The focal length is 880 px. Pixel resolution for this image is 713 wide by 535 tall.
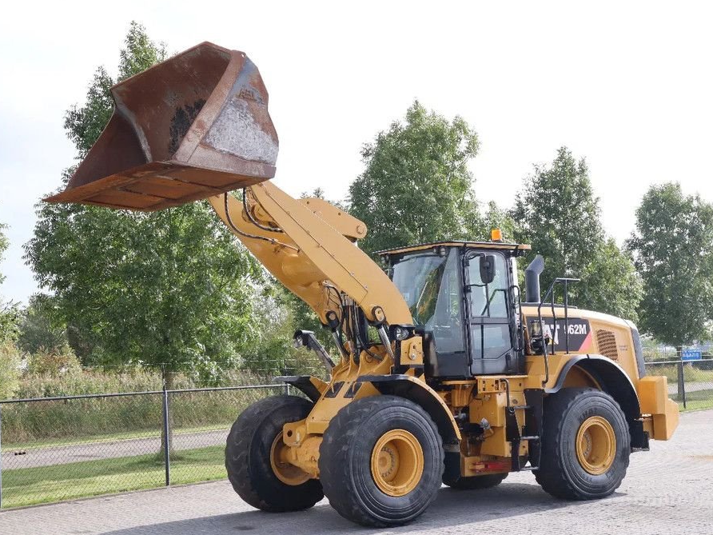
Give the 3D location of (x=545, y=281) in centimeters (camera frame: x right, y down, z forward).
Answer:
(569, 43, 2631)

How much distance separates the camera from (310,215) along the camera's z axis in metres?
9.53

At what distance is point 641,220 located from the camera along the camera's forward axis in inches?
1375

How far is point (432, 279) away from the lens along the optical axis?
10386 millimetres

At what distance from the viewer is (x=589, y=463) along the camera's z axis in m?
10.6

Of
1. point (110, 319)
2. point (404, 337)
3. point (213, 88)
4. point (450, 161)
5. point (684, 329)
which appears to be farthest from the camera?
point (684, 329)

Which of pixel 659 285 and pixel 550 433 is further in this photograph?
pixel 659 285

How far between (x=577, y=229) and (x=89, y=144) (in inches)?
639

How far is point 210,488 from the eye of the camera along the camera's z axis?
42.6 ft

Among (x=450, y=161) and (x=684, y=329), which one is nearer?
(x=450, y=161)

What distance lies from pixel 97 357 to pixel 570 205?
1638 centimetres

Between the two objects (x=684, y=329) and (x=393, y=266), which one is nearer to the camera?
(x=393, y=266)

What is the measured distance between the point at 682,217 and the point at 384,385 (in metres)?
27.6

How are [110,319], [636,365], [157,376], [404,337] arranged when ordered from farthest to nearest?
[157,376] → [110,319] → [636,365] → [404,337]

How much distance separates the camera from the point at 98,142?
8.41 metres

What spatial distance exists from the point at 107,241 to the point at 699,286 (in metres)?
24.2

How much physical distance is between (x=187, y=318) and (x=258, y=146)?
8969 millimetres

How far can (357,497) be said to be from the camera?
8.54m

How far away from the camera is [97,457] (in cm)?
1886

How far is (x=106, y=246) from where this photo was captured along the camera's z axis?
52.6ft

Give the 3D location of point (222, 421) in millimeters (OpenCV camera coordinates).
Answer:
(-3723, 4290, 24382)

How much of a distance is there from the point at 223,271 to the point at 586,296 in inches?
530

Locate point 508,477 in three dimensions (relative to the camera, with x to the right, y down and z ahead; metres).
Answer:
(2.19, 3.02, 12.57)
